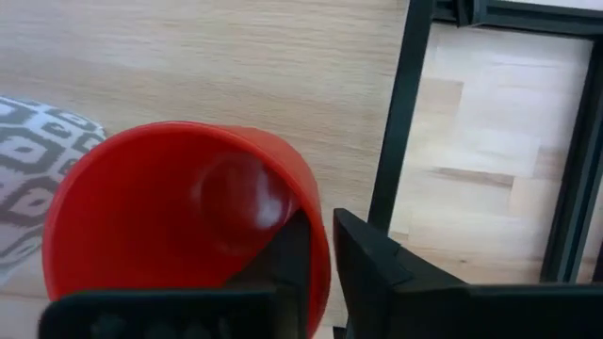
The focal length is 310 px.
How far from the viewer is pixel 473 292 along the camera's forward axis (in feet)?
0.130

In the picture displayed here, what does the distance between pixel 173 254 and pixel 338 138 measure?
0.337ft

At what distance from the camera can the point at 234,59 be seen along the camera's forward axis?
0.561ft

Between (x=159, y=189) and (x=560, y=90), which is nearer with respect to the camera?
(x=159, y=189)

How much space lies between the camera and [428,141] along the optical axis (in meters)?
0.318

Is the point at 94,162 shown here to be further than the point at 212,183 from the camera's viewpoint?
No

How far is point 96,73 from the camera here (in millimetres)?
177

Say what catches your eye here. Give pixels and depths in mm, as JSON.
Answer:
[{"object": "cup", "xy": [215, 212], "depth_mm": 159}]

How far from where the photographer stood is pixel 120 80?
17.6cm

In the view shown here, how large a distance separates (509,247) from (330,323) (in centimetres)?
25.2

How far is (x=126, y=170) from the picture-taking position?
0.112 meters

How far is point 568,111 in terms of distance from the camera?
1.001ft

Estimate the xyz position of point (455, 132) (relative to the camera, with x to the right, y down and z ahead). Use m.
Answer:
(0.161, -0.038, 0.315)

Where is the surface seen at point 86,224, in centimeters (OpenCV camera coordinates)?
(-7.3, 1.9, 10.3)

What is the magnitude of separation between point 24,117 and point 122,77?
60 mm

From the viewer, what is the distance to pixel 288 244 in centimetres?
7.5

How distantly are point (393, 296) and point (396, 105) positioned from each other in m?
0.100
